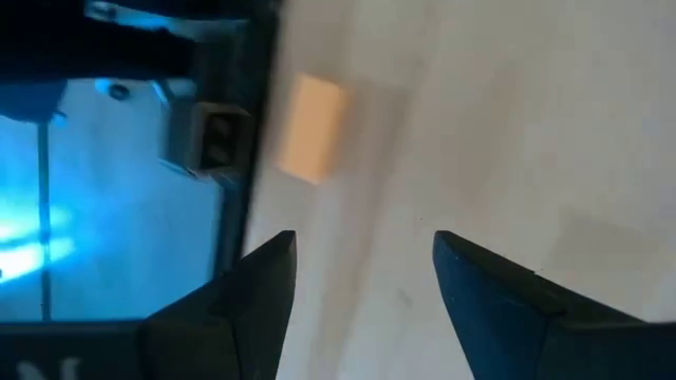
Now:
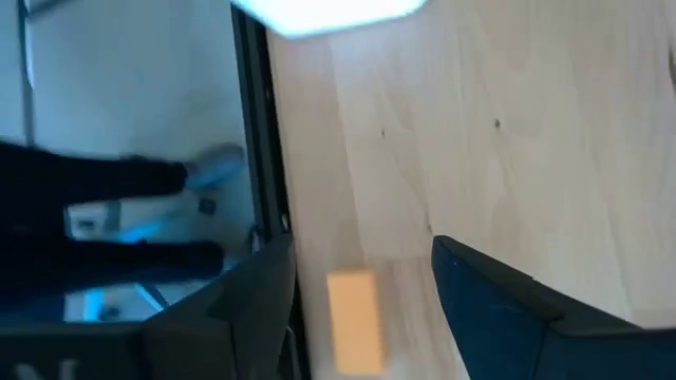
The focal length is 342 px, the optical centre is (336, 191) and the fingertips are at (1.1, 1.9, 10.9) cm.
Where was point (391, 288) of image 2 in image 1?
[357, 112]
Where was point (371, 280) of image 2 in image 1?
[339, 95]
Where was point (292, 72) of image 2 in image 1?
out of view
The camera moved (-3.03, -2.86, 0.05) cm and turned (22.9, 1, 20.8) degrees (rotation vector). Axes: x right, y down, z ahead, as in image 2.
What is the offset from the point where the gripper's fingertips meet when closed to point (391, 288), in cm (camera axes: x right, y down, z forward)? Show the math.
Match in image 1: (357, 112)
Lens distortion: small
Without the rotation = (357, 112) rotated by (-22.9, -1, -20.8) degrees = (346, 246)
Shift in x = 346 - 391 = -45 px
Pixels from centre = 346 - 336 = 10 px
Depth = (focal length * move right - pixels from centre * move ahead) / shift = (342 * (-3.03) - 10 * 0.05) / (-45) = (-1036.26 - 0.5) / (-45) = -1036.76 / (-45) = 23.0 cm
Right of the camera = (x - centre x) * depth / focal length = (391 - 336) * 23.0 / 342 = 3.7 cm
Down from the camera = (y - centre y) * depth / focal length = (288 - 191) * 23.0 / 342 = 6.5 cm
From the fingertips = (right, down, depth) - fingertips = (3.7, 6.5, 23.0) - (1.1, 1.9, 10.9) = (2.6, 4.6, 12.1) cm
Between the fingers? no
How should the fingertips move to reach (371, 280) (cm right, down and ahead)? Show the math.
Match in image 1: (339, 95)
Lens distortion: small
Without the rotation = (339, 95) rotated by (-22.9, -1, -20.8) degrees = (324, 237)
Shift in x = 324 - 371 = -47 px
Pixels from centre = 324 - 336 = -12 px
Depth = (focal length * move right - pixels from centre * move ahead) / shift = (342 * (-3.03) - (-12) * 0.05) / (-47) = (-1036.26 - (-0.6)) / (-47) = -1035.66 / (-47) = 22.0 cm
Right of the camera = (x - centre x) * depth / focal length = (371 - 336) * 22.0 / 342 = 2.3 cm
Down from the camera = (y - centre y) * depth / focal length = (280 - 191) * 22.0 / 342 = 5.7 cm
From the fingertips = (right, down, depth) - fingertips = (2.3, 5.7, 22.0) - (1.1, 1.9, 10.9) = (1.2, 3.8, 11.1) cm
Between the fingers? no
